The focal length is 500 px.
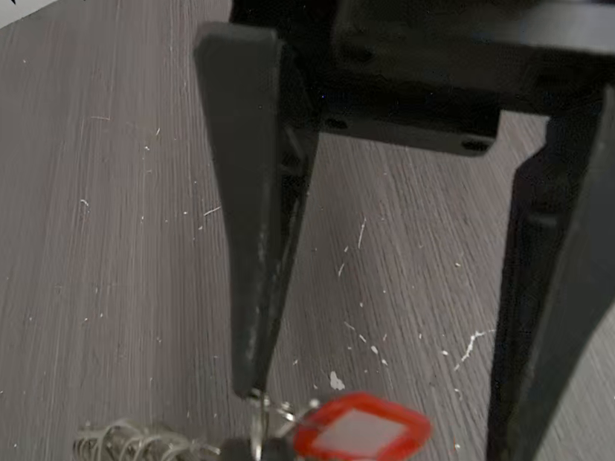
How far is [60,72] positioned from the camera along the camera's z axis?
531mm

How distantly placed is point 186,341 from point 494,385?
10.09 inches

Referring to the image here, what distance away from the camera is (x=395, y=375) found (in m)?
0.295

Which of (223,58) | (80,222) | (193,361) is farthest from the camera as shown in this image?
(80,222)

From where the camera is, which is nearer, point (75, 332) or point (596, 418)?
point (596, 418)

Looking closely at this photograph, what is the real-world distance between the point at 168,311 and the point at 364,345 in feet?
0.468

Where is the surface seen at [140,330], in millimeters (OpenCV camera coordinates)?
(-123, 67, 357)

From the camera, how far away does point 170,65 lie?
0.473m

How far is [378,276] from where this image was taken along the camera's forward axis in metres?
0.321

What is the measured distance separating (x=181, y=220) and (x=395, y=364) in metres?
0.190

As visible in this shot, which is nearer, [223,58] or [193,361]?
[223,58]

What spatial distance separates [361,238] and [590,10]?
0.246 metres

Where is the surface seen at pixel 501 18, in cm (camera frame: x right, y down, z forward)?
(3.5, -3.7, 9.5)

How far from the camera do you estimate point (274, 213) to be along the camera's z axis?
11.0 cm

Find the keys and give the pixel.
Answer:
(364, 430)

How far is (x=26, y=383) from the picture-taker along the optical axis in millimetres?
367

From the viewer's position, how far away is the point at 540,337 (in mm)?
102

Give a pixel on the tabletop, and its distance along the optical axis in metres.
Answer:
[23, 262], 0.421 metres

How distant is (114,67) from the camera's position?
503 mm
